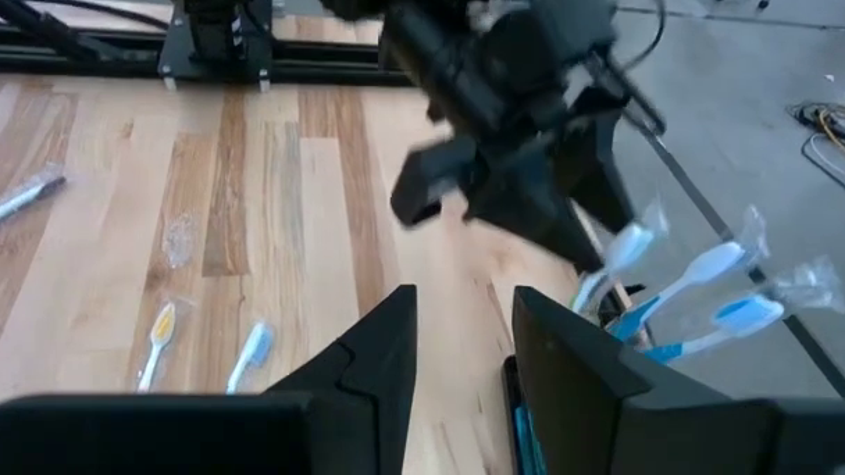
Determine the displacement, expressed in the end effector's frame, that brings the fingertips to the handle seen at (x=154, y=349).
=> Left: 214 mm, down: 151 mm, forward: 189 mm
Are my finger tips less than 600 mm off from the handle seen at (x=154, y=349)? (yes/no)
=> Yes
